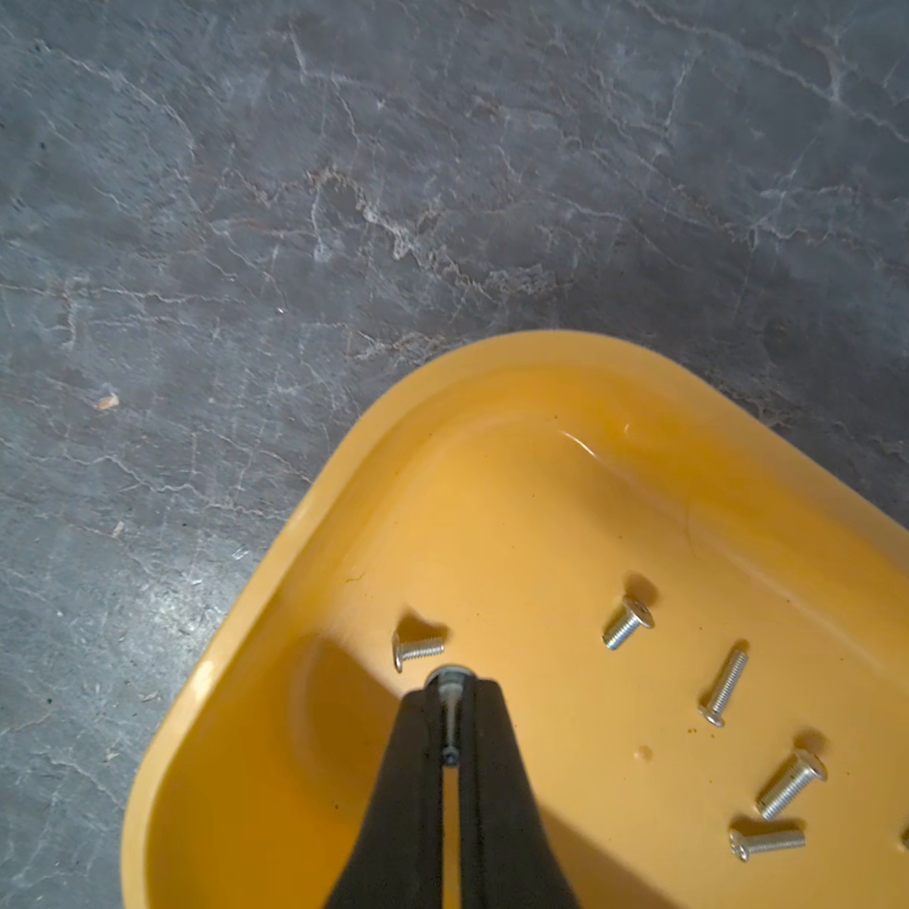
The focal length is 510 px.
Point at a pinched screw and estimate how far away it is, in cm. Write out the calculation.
Position in the image: (805, 768)
Edges: (757, 803), (818, 759)
Size in the image = √((818 - 757)² + (803 - 759)²) = 75 px
Physical size ≈ 2.3 cm
Distance = focal length · physical size / size in the image = 510 · 2.3 / 75 = 15.6 cm
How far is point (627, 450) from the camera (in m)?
0.159
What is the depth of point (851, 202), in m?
0.157
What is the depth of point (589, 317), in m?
0.161
